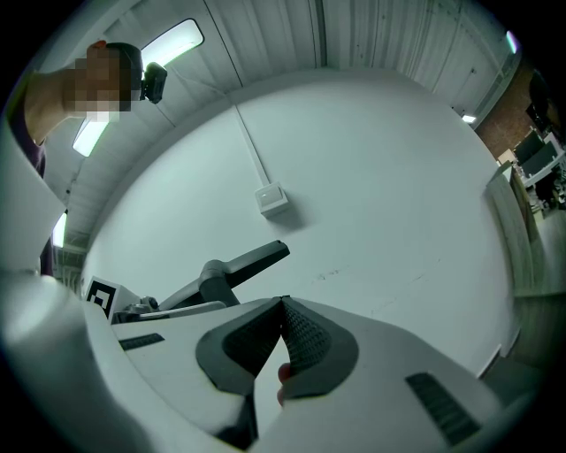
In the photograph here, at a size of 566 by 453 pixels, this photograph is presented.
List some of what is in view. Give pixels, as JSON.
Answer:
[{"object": "nozzle", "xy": [248, 261]}]

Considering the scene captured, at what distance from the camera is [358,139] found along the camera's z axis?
43.9 cm

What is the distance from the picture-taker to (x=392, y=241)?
1.070ft

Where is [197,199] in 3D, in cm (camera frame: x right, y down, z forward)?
(-36.6, -11.9, 50.7)

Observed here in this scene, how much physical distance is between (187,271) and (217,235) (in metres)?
0.193

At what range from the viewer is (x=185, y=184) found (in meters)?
0.556

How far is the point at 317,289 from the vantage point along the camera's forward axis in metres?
0.336

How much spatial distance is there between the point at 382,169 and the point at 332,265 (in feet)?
1.251

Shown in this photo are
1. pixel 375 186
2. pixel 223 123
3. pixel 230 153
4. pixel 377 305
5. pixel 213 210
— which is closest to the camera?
pixel 377 305

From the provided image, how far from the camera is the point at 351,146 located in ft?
1.428

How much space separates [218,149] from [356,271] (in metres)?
0.770

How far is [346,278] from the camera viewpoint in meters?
0.329

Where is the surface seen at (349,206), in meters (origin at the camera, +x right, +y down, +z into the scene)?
(0.202, -0.063, 0.379)

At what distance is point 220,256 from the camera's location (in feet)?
1.364

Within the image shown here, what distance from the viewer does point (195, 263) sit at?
0.429 meters

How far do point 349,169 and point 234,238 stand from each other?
454mm

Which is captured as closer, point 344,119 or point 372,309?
point 372,309

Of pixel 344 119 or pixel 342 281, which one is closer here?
pixel 342 281
